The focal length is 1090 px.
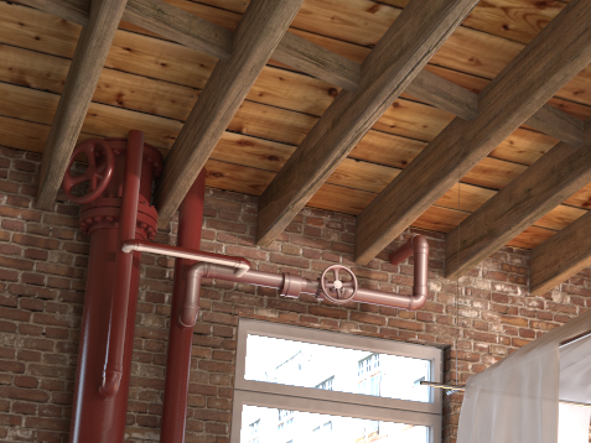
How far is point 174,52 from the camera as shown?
4955 mm

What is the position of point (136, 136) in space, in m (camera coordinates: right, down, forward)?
(-0.78, -0.41, 5.58)

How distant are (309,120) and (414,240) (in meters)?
1.06

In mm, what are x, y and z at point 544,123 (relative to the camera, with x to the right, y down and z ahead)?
(1163, -460, 5127)

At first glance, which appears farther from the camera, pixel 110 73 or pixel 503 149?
pixel 503 149

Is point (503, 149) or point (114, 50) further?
point (503, 149)

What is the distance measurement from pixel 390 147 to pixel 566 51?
139cm

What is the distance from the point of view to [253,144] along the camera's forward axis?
5663 millimetres

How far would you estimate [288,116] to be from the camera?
540 cm

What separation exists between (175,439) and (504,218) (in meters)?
2.11

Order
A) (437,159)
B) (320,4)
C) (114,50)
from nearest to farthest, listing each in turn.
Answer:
1. (320,4)
2. (114,50)
3. (437,159)

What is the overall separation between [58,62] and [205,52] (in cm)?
74

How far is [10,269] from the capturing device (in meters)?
5.62

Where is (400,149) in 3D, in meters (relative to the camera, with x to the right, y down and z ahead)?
(0.54, -0.37, 5.63)

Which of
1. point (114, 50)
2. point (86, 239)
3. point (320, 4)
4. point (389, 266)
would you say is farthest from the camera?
point (389, 266)

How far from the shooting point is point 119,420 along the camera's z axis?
525 cm

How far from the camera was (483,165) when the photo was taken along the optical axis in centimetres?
575

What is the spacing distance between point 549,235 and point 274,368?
1865 millimetres

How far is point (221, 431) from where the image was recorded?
569 centimetres

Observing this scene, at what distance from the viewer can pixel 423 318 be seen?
6318mm

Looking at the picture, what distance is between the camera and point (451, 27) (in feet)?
13.8

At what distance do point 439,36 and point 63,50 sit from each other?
171cm

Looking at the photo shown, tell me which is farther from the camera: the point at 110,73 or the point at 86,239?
the point at 86,239
